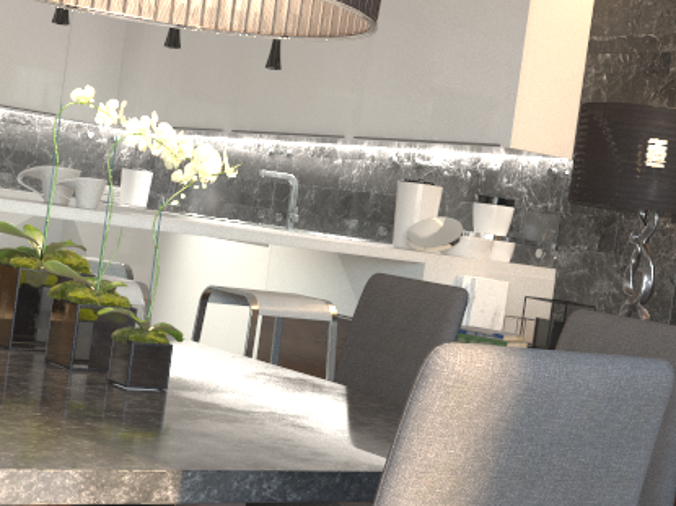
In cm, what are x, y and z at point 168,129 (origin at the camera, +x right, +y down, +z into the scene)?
(-30, -22, 259)

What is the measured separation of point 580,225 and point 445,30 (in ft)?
3.47

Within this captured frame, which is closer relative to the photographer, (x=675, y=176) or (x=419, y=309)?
(x=419, y=309)

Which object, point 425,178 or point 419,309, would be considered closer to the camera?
point 419,309

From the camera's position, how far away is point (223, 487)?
1.71 metres

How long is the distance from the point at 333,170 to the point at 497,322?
6.47 feet

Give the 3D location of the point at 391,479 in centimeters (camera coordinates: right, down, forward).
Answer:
(6, 23, 147)

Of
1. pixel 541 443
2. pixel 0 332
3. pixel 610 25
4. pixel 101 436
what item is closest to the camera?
pixel 541 443

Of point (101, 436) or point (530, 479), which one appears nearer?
point (530, 479)

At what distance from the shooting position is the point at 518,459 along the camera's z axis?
153 centimetres

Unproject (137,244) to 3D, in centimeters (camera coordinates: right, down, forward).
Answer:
(-105, -4, 763)

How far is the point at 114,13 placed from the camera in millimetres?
2859

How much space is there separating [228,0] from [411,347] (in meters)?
1.04

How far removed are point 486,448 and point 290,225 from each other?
19.3ft

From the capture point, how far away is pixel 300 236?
5.32 m

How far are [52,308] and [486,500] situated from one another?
122 centimetres

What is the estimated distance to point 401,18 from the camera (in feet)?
21.3

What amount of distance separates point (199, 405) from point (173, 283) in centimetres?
508

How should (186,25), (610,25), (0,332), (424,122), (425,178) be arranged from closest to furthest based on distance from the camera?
1. (0,332)
2. (186,25)
3. (610,25)
4. (424,122)
5. (425,178)

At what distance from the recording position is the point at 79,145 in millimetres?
9069

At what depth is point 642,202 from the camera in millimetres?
4893

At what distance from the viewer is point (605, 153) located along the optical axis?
4979mm

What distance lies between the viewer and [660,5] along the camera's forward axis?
18.6ft
